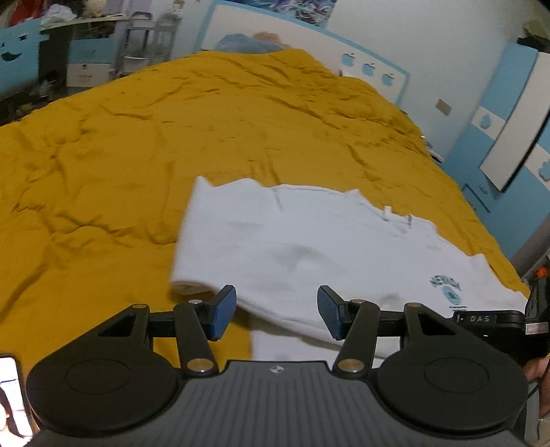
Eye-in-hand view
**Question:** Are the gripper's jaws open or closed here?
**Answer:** Open

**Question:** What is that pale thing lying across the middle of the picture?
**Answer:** A piece of white fabric

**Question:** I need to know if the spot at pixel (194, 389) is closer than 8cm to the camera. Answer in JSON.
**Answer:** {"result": true}

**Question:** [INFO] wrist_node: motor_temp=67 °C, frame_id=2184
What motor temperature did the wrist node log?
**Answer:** The wrist node logged a motor temperature of 67 °C.

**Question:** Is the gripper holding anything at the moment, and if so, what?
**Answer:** No, nothing

